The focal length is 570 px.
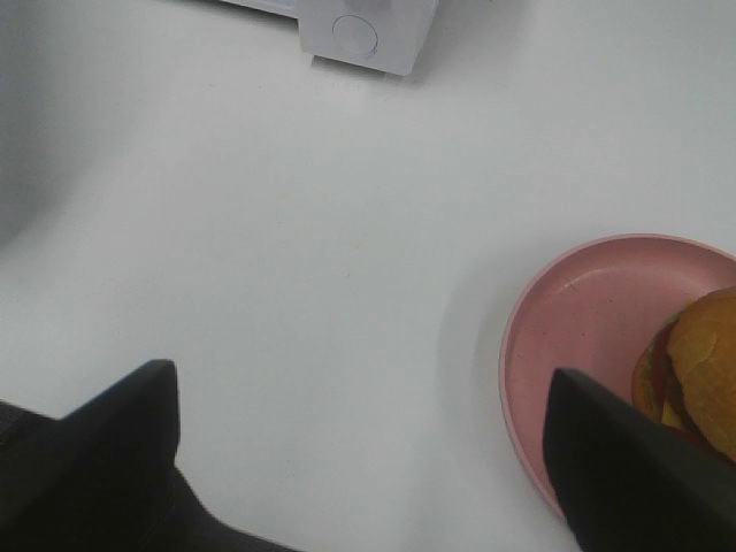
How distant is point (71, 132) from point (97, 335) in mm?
167

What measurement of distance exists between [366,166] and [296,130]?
6.3 cm

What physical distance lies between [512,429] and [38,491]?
0.927ft

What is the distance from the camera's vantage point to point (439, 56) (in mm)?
481

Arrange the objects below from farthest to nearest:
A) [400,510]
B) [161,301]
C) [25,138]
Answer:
1. [25,138]
2. [161,301]
3. [400,510]

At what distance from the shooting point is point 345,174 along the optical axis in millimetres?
423

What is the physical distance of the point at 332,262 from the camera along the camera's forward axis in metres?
0.39

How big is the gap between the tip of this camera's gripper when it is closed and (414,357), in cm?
24.1

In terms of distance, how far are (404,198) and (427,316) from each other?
9.3 cm

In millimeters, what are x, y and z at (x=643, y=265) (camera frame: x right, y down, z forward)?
(181, 6, 381)

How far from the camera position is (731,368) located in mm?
260

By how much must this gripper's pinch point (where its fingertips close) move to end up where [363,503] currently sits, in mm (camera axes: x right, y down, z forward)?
(-3, 105, 198)

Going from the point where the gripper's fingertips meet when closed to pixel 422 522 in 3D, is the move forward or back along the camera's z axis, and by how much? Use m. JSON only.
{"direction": "forward", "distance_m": 0.194}

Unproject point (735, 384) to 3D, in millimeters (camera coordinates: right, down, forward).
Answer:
(162, 57, 257)

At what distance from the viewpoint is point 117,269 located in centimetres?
38.1

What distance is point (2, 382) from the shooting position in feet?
1.14

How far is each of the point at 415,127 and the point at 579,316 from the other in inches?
7.36

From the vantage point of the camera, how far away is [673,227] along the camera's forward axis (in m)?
0.41

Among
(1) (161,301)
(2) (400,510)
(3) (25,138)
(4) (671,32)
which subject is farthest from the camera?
(4) (671,32)

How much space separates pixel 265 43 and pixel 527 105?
22.1cm

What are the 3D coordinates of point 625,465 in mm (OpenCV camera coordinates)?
(40, 32, 90)

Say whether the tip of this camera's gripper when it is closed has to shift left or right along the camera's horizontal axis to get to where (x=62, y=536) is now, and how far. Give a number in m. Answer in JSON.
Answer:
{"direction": "left", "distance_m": 0.039}

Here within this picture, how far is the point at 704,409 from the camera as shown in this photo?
26.9 centimetres

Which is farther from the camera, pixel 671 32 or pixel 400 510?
pixel 671 32

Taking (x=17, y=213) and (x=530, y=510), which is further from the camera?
(x=17, y=213)

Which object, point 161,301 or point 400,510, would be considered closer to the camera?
point 400,510

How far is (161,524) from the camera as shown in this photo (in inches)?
12.28
